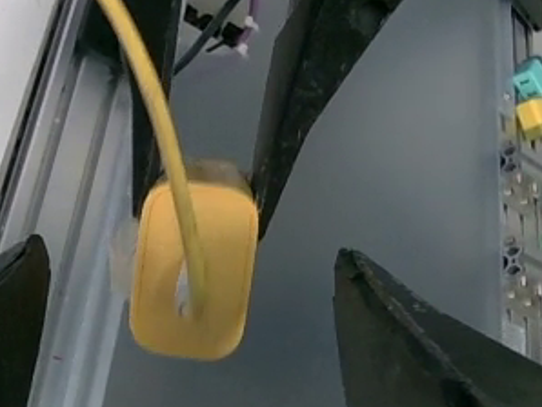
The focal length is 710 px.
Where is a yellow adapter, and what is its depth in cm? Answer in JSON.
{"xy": [168, 327], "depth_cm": 16.8}
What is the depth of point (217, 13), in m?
0.578
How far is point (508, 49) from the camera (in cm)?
87.7
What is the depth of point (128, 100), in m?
0.514
